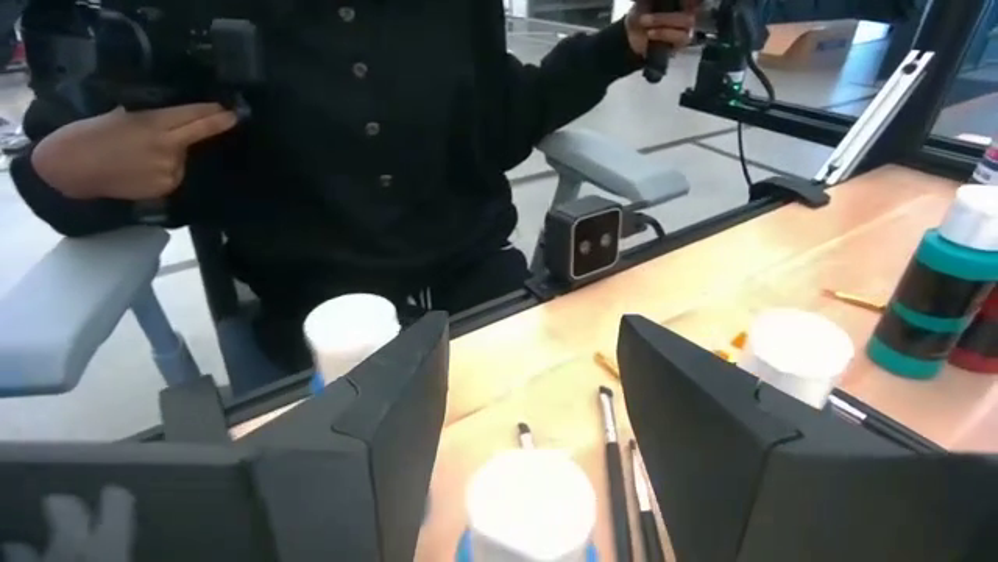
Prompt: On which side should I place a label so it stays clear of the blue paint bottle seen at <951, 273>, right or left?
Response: left

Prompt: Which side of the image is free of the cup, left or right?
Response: left

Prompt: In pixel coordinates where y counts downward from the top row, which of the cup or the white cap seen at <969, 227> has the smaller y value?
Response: the white cap

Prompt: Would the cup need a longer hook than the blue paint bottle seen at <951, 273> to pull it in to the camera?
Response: no

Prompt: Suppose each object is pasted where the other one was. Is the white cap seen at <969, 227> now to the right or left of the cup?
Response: left

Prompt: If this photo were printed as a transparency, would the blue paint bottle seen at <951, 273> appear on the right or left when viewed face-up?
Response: right

